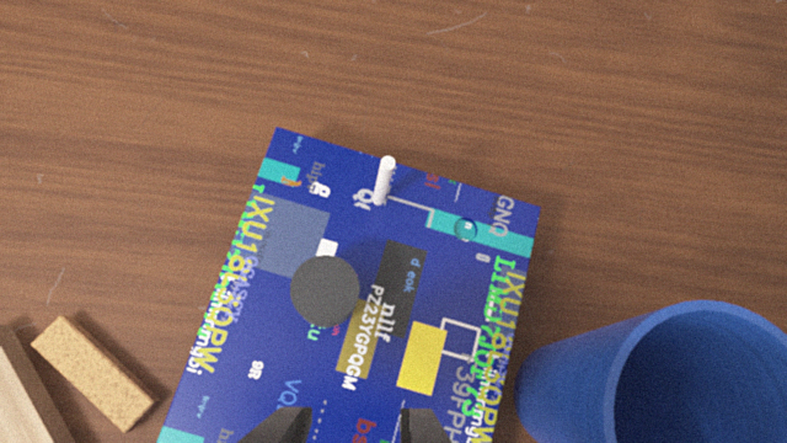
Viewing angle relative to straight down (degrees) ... 16
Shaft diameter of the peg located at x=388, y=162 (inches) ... 0.2
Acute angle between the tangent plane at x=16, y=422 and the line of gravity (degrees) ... 90
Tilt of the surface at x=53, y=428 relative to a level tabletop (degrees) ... 89
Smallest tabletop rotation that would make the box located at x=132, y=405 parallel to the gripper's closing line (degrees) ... 39
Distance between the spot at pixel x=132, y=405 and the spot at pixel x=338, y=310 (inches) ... 4.3
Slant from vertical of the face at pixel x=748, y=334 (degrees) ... 6
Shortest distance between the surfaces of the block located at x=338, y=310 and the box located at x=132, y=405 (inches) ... 0.6
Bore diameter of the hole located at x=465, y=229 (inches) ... 0.4
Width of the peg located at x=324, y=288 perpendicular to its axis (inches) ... 1.0
